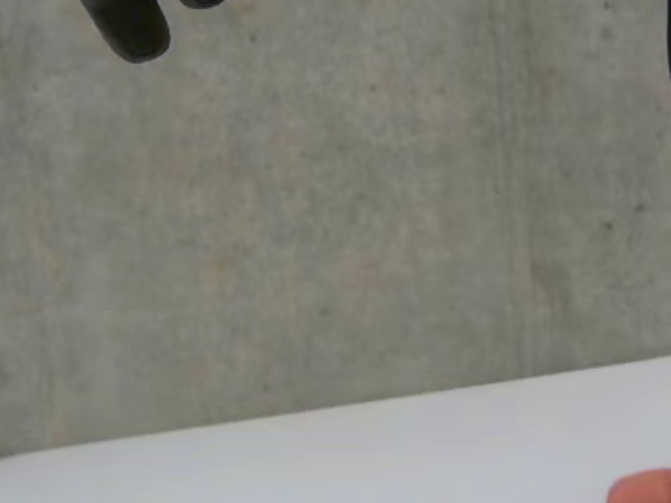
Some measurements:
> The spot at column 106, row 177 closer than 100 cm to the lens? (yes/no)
yes
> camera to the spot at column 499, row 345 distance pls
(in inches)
That's 29.2 in.
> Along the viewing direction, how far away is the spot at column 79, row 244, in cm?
71.2 cm.
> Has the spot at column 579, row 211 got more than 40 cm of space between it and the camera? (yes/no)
yes
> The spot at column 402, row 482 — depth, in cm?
The camera is 54.7 cm from the spot at column 402, row 482.
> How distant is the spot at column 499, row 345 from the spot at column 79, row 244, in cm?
42.9 cm or so.
